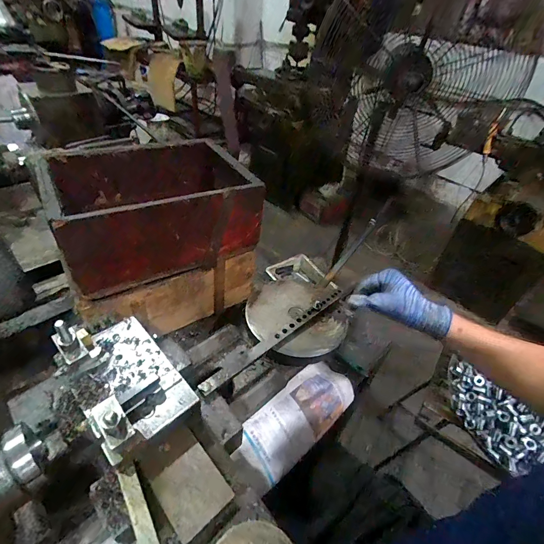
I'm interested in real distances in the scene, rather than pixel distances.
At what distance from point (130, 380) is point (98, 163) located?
455 millimetres

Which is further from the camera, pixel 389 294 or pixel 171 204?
pixel 171 204

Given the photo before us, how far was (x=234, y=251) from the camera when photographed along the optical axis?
669 millimetres

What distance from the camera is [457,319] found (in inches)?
17.21

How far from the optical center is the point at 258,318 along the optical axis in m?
0.587

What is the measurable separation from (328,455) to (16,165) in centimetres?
116.7

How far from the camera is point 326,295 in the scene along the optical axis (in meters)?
0.646

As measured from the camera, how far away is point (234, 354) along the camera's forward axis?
58.0 cm

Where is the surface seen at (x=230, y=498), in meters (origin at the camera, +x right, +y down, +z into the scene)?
(-0.047, 0.260, 0.370)

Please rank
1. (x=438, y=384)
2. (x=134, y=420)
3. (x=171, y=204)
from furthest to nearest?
1. (x=438, y=384)
2. (x=171, y=204)
3. (x=134, y=420)

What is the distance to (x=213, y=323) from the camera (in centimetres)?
77.1

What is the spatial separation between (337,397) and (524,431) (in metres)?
0.374

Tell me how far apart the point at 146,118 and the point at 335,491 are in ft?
4.481

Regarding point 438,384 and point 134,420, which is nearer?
point 134,420

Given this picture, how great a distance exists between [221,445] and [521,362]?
403 millimetres

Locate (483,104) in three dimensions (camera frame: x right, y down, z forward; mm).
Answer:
(905, -718, 1375)

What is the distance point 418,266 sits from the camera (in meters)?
2.024

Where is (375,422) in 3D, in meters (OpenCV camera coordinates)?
(0.435, 0.633, 1.350)

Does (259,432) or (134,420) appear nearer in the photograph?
(134,420)

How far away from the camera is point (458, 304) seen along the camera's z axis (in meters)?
2.084

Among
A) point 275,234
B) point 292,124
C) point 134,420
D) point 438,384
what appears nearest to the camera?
point 134,420

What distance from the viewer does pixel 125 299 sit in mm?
586

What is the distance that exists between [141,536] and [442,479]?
1.118 meters
